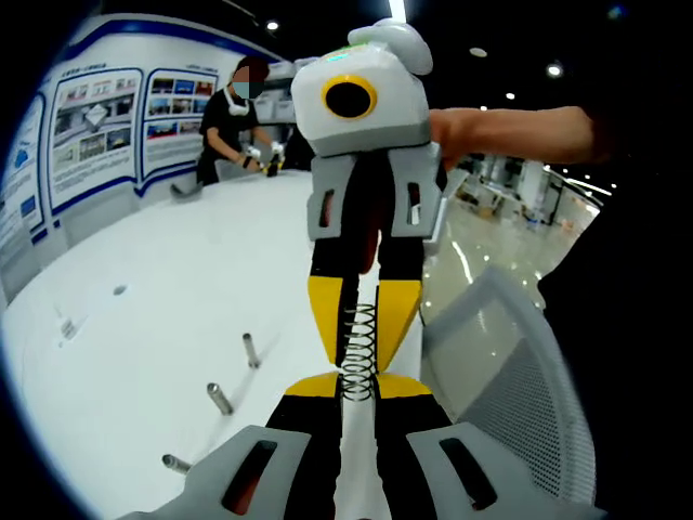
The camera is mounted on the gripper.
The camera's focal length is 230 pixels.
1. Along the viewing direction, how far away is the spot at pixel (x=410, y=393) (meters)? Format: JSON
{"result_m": 0.081}
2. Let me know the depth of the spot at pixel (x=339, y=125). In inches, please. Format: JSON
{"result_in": 4.3}
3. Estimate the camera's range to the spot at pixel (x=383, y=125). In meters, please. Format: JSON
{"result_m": 0.106}
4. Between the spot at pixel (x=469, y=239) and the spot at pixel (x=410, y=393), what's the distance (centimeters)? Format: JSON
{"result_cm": 361.2}
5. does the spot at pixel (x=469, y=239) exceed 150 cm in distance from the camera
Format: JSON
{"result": true}
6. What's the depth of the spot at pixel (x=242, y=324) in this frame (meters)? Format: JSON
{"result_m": 0.324}
